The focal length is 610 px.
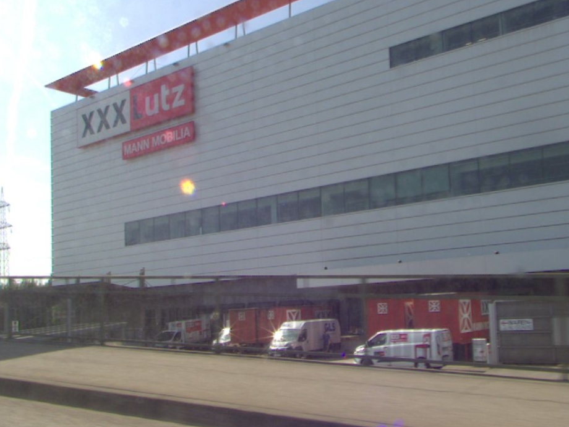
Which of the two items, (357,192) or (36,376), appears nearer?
(36,376)

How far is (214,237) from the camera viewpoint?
5665cm

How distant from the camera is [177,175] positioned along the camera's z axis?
199 ft

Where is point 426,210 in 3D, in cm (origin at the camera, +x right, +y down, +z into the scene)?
(1036, -15, 4463)

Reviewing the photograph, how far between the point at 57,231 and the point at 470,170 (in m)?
48.9

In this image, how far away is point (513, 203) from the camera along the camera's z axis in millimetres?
41083

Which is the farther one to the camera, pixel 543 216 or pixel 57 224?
pixel 57 224

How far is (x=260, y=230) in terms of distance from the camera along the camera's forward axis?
5358 centimetres

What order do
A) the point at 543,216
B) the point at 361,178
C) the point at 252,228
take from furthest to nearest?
1. the point at 252,228
2. the point at 361,178
3. the point at 543,216

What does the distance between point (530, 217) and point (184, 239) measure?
31904 millimetres

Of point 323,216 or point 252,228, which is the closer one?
point 323,216

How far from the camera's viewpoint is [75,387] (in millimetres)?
6723

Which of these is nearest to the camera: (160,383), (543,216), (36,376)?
(160,383)

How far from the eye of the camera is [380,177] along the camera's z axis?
4697cm

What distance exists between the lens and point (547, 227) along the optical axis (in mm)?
39594

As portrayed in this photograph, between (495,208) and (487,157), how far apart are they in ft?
11.4

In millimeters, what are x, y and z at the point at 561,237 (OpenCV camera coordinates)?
(17700, 1523, 39029)

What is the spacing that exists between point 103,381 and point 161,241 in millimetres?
54677

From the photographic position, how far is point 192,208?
5875 centimetres

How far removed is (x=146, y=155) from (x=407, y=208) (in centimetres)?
2977

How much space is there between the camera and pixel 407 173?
1817 inches

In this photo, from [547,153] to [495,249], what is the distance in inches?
272

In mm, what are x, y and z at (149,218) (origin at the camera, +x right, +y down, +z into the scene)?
(-13726, 526, 62118)
